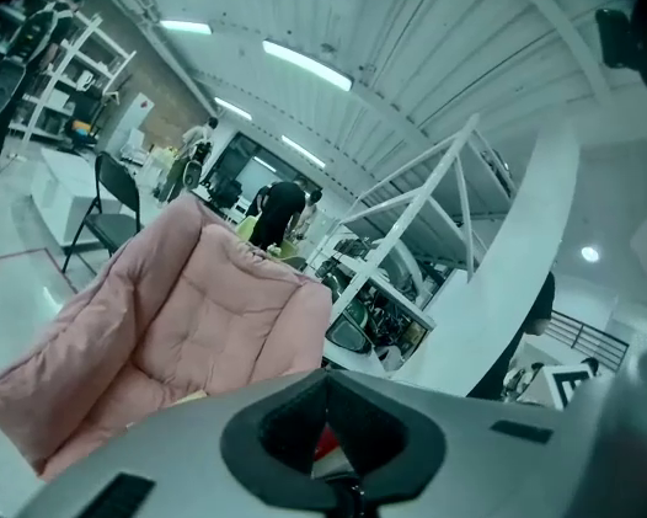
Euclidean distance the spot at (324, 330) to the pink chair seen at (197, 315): 41.3 cm.
